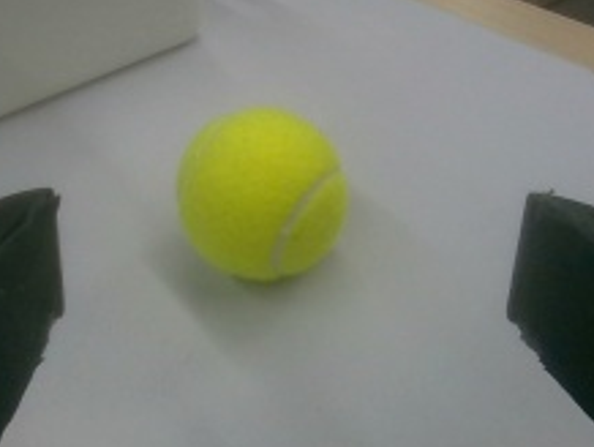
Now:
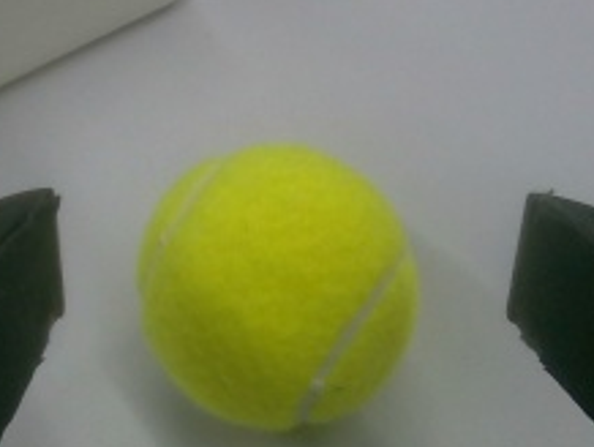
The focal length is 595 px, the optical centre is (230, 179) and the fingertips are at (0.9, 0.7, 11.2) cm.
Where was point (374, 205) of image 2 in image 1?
[320, 138]
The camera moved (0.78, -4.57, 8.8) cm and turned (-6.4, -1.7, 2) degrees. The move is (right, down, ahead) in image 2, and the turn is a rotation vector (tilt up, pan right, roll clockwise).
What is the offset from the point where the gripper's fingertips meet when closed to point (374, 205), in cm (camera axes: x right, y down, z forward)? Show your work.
In image 1: (320, 138)
Lens distortion: small
With the camera's turn undone = (320, 138) rotated by (6.4, 1.7, -2) degrees = (337, 67)
Parallax in y = 67 - 205 = -138 px
Pixels from centre = 67 - 179 = -112 px
Depth = (focal length * move down - pixels from centre * move ahead) / parallax = (595 * (-4.57) - (-112) * 8.8) / (-138) = (-2719.15 - (-985.6)) / (-138) = -1733.55 / (-138) = 12.6 cm
Right of the camera = (x - centre x) * depth / focal length = (374 - 230) * 12.6 / 595 = 3.0 cm
Down from the camera = (y - centre y) * depth / focal length = (205 - 179) * 12.6 / 595 = 0.6 cm
Offset = (right, down, depth) - fingertips = (3.0, 0.6, 12.6) - (0.9, 0.7, 11.2) = (2.1, -0.1, 1.4) cm
Between the fingers? maybe
